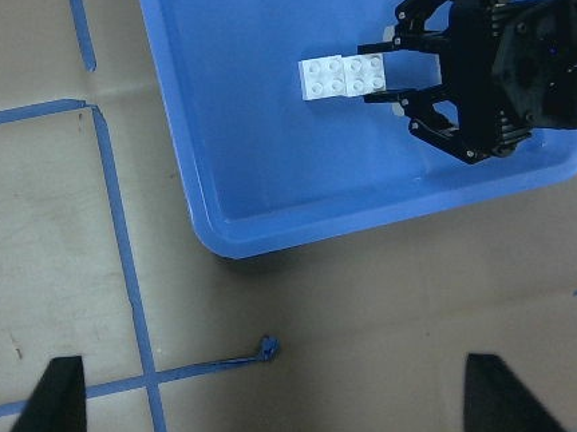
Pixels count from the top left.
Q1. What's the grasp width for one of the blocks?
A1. approx. 1.3 in

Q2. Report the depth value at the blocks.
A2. approx. 19.6 in

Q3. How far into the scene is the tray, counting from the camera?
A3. approx. 19.5 in

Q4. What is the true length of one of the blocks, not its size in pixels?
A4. approx. 2.7 in

